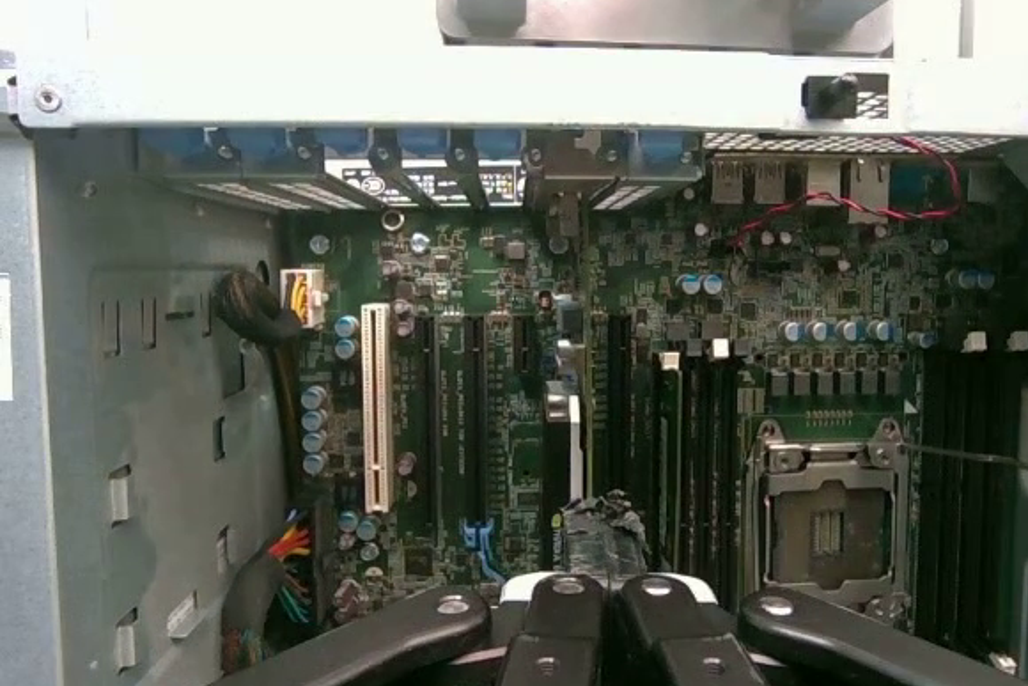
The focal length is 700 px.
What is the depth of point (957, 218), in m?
0.311
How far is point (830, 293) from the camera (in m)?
0.308
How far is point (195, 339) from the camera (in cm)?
21.9
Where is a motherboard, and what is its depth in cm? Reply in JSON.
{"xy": [706, 358], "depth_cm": 29.7}
